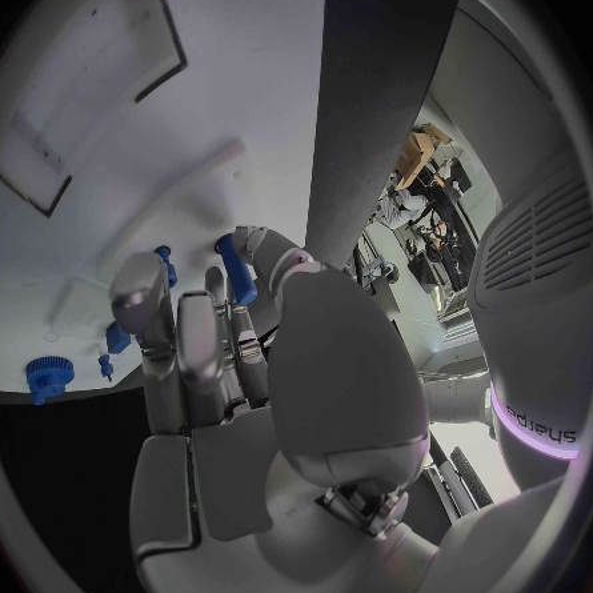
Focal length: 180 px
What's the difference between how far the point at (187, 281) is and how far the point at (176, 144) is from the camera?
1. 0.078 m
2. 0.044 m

1

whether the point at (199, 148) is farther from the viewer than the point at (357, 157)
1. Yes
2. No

2

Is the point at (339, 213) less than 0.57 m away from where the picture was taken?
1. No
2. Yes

2

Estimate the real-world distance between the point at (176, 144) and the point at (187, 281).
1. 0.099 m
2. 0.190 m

1

